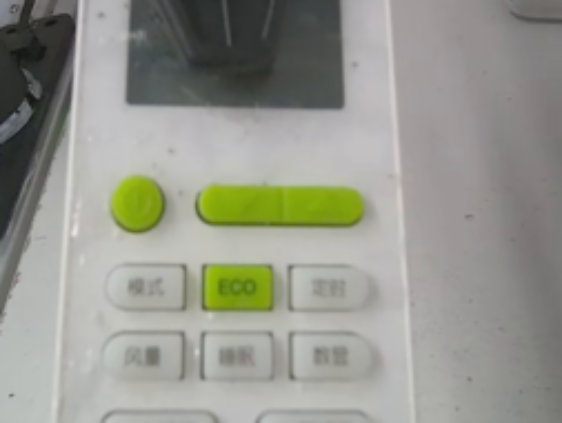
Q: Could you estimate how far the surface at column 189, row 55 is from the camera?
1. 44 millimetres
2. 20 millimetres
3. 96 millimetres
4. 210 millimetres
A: 3
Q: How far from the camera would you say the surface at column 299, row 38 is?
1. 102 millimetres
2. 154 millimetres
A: 1
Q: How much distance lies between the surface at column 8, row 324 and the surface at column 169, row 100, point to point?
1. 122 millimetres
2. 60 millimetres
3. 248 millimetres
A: 3
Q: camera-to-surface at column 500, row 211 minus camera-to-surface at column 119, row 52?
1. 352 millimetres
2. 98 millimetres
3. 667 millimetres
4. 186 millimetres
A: 4
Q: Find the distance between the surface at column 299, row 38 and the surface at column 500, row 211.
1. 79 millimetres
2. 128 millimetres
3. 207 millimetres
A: 3
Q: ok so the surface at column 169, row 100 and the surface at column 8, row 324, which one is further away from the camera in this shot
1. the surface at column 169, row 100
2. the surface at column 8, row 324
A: 2
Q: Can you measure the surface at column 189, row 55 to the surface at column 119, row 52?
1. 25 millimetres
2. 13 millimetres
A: 2
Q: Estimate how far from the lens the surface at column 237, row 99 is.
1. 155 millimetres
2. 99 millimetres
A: 2
